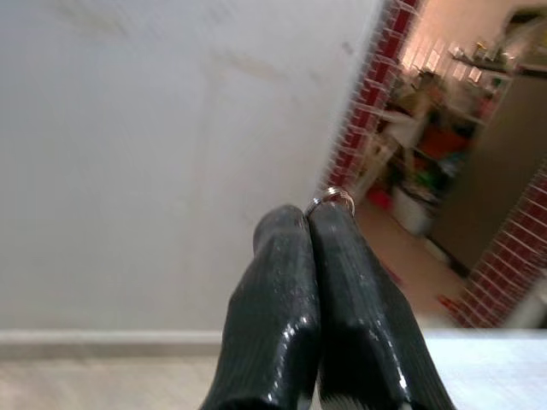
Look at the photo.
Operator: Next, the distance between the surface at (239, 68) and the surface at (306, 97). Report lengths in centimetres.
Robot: 16.7
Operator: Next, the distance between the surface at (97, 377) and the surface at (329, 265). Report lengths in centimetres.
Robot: 103.7
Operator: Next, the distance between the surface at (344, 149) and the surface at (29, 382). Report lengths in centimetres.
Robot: 94.7
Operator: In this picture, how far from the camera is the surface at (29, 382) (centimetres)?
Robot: 84.4
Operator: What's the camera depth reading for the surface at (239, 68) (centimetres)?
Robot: 72.4
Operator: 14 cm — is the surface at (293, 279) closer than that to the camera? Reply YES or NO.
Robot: YES.
